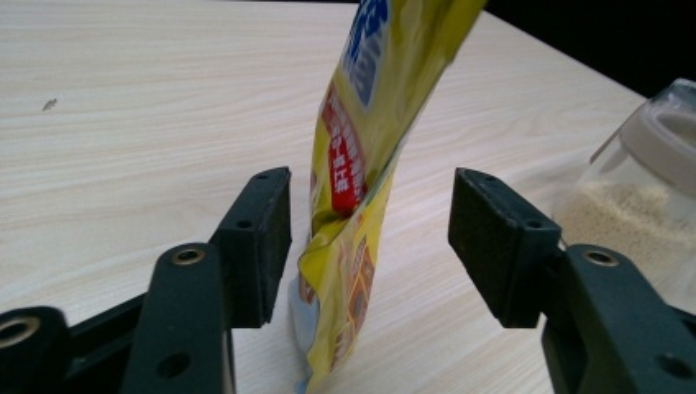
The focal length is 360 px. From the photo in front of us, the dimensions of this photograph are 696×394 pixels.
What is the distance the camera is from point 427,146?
1.015 feet

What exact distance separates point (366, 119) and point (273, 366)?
128 mm

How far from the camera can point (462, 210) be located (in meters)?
0.102

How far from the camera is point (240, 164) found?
0.808 ft

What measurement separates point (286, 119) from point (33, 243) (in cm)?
18.3

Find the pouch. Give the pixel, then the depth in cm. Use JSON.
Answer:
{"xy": [361, 148], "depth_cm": 8.0}

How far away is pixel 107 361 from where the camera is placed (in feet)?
0.200

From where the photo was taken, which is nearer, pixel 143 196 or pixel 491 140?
pixel 143 196

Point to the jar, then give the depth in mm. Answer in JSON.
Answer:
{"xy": [649, 189], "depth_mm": 205}

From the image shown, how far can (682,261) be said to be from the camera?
0.220 meters

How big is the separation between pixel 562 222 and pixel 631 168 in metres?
0.059

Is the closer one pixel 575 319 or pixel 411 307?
pixel 575 319

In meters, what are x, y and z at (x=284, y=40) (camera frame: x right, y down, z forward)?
(-0.073, -0.181, 0.409)

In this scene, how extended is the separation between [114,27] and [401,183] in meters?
0.324

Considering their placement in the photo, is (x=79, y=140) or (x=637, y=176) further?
(x=79, y=140)

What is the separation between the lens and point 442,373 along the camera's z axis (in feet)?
0.565

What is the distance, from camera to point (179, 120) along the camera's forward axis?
0.876ft

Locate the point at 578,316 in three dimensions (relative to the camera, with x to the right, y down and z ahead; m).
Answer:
(0.041, 0.021, 0.062)

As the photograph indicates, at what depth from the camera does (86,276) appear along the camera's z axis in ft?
0.559
